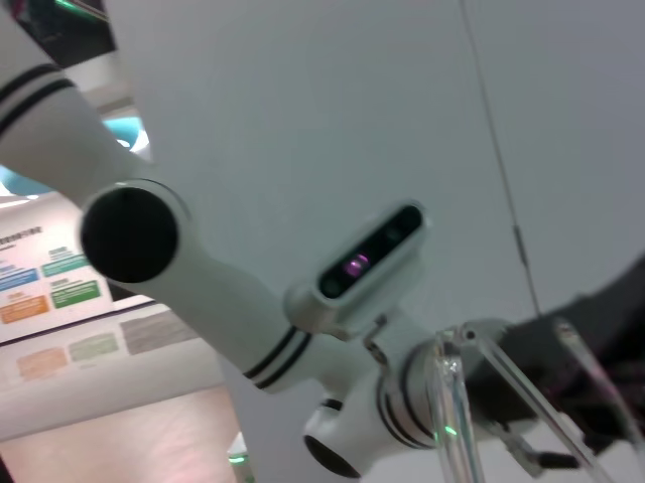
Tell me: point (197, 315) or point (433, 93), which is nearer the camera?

point (197, 315)

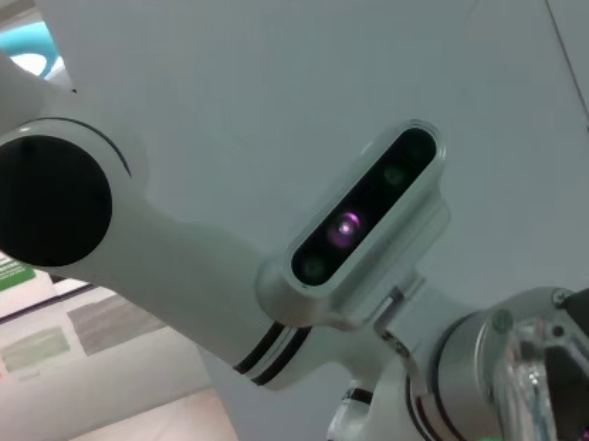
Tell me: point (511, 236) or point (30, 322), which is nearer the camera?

point (511, 236)

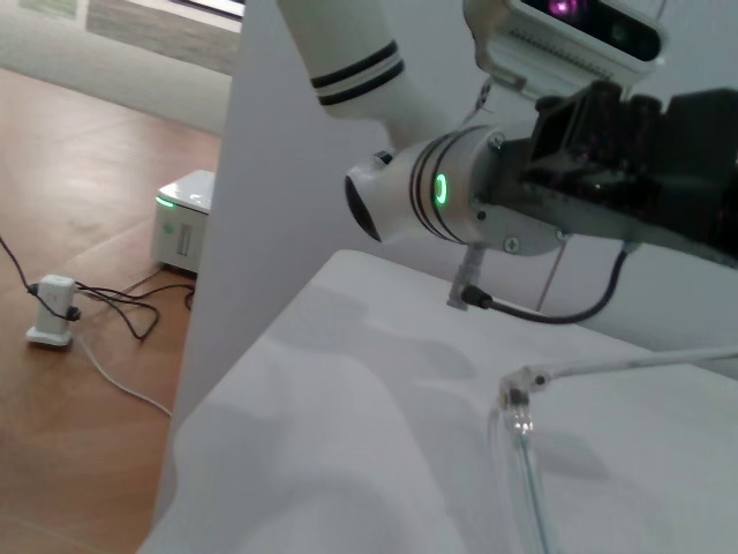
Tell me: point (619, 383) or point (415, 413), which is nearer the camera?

point (415, 413)

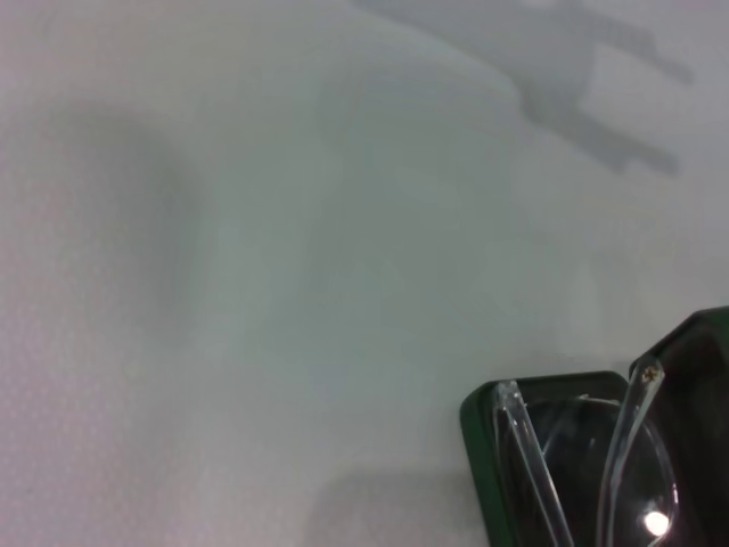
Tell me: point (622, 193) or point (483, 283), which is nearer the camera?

point (483, 283)

